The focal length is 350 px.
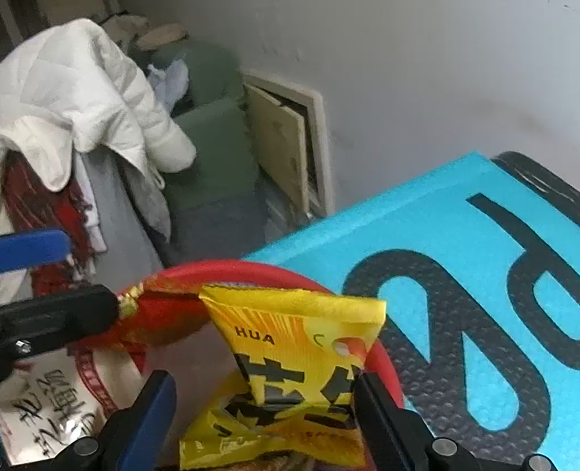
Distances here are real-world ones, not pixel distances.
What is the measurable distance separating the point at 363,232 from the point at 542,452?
0.20 metres

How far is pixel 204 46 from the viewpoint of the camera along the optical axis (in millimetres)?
968

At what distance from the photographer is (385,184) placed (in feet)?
2.18

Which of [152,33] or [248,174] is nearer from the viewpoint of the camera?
[248,174]

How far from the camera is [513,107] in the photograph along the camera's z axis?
339 millimetres

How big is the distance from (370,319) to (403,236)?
0.14 m

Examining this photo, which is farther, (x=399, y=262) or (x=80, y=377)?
(x=399, y=262)

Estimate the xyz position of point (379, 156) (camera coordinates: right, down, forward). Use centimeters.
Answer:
(17.0, -15.3, 64.1)

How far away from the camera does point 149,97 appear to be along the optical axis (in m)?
0.60

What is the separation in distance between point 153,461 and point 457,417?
0.16 m

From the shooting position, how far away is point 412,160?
561mm

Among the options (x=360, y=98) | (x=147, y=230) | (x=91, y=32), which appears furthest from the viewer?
(x=147, y=230)

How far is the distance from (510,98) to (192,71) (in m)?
0.83

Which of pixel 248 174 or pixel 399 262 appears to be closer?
pixel 399 262

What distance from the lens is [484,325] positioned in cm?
19.3

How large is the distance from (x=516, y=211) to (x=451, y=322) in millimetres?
138

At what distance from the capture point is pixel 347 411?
0.340 ft

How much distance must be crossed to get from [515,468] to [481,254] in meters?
0.20

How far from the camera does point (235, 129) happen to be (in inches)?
37.00

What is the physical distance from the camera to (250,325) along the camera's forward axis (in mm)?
106

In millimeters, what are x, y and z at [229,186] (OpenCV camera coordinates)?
(-180, -151, 1035)

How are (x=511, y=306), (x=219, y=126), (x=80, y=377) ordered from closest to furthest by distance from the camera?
(x=80, y=377)
(x=511, y=306)
(x=219, y=126)

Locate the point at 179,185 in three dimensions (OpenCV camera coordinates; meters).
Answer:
(-0.301, -0.143, 0.921)
